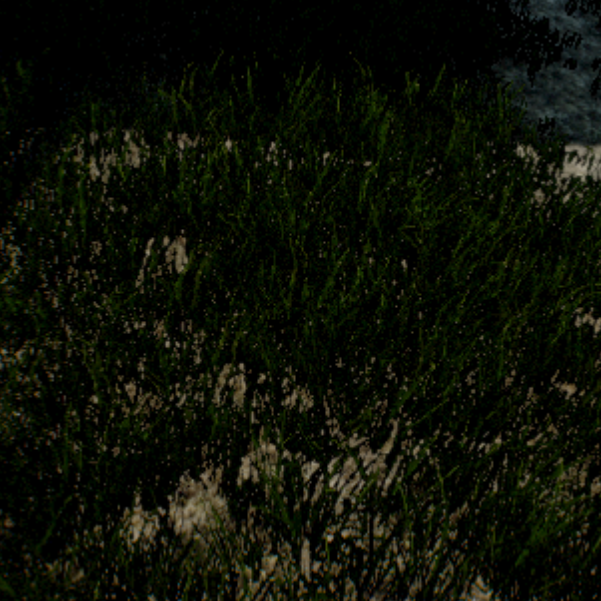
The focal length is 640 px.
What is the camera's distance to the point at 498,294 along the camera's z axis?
163 inches

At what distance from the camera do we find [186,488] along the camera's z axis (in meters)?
3.38

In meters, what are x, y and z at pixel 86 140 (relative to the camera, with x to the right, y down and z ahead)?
(-1.62, -1.28, 5.06)

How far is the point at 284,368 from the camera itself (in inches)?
148

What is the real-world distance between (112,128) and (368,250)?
2.70 meters

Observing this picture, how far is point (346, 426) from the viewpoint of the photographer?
332 centimetres

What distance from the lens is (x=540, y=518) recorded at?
2921mm

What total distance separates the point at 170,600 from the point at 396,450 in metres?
1.22

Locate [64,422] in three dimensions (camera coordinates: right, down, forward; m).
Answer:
(-1.01, 0.49, 3.15)

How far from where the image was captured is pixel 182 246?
15.2 feet

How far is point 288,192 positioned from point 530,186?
6.55ft

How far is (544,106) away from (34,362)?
5804mm

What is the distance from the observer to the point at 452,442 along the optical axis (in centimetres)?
349

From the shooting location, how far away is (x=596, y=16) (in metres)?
9.20

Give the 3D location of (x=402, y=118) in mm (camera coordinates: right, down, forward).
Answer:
(952, -1704, 5658)

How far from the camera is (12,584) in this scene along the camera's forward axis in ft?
9.05
